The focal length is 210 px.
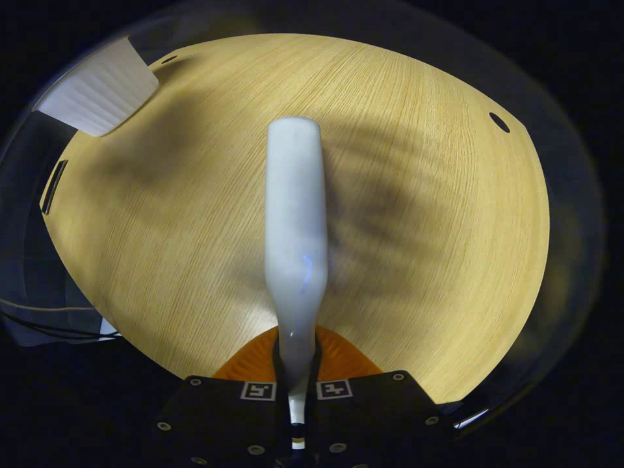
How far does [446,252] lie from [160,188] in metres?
0.29

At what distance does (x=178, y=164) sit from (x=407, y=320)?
0.909 ft

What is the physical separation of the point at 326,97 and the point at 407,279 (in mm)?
216

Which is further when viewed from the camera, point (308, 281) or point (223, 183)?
point (223, 183)

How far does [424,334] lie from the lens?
0.15m

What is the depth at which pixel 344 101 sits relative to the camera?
0.17 m

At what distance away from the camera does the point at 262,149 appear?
0.17 m

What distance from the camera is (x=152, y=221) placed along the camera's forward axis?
0.16 metres

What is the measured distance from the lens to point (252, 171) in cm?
17.2

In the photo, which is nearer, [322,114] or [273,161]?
[273,161]

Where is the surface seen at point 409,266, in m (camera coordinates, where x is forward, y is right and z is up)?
(0.159, 0.083, -0.030)

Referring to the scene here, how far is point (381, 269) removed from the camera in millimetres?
159

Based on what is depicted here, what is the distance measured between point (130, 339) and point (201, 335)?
0.381 feet

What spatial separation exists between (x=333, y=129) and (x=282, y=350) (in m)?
0.20

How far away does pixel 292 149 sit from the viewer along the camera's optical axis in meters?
0.10

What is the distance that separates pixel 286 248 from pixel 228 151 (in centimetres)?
14.2

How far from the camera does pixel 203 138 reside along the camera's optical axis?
0.18m

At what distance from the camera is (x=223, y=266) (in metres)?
0.16

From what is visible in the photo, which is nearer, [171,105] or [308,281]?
[308,281]

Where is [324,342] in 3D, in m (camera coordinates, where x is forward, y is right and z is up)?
(0.106, 0.009, -0.071)

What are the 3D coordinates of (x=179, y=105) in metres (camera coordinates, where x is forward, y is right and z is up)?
(0.182, -0.167, 0.198)
